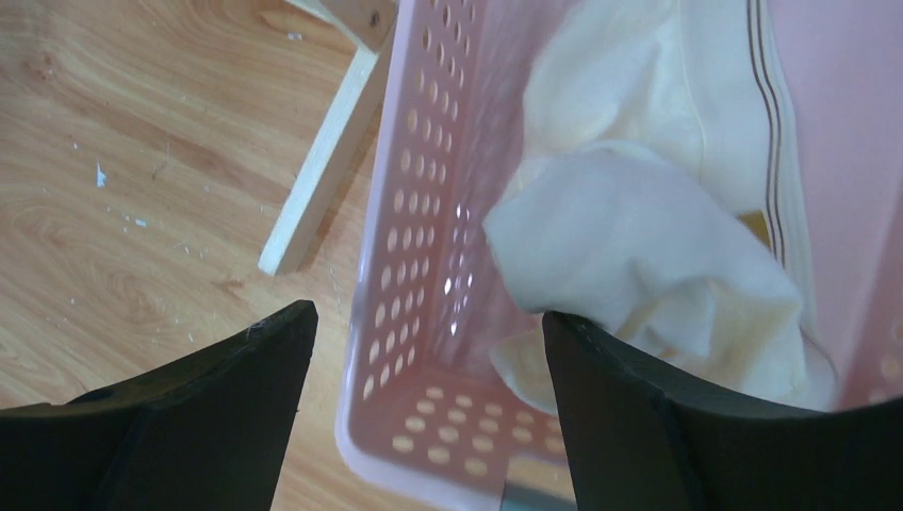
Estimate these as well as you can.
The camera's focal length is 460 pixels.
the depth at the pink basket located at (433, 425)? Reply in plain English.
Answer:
The distance between the lens and the pink basket is 19.4 cm.
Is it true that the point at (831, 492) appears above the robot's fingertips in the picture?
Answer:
No.
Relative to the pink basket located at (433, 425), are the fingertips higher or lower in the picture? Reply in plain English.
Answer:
In the picture, the fingertips appear higher than the pink basket located at (433, 425).
